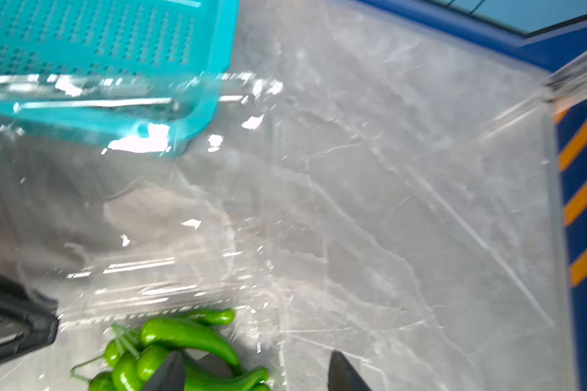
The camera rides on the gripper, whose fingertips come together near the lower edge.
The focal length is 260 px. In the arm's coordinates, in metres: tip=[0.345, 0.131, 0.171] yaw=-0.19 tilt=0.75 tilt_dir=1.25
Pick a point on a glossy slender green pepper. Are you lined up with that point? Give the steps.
Glossy slender green pepper: at (177, 333)
Spot straight below the gripper: (234, 323)
Offset right in the image ≈ -0.046 m
Offset up in the image ≈ -0.004 m
Image right, in the arm's axes = (cos(yaw), sin(yaw)) = (cos(-0.19), sin(-0.19)) = (0.982, -0.189)
Image up, in the arm's axes = (-sin(yaw), cos(yaw)) = (0.189, 0.982)
Move = offset right × image right + offset up × image up = -0.046 × (0.982, -0.189) + (-0.004) × (0.189, 0.982) = (-0.046, 0.005) m
Target = tip + move = (0.345, 0.131) + (-0.046, 0.005) = (0.299, 0.136) m
Distance to move = √((-0.046)² + 0.005²) = 0.046 m
Lined up (within 0.02 m)? 0.046 ≥ 0.02, so no
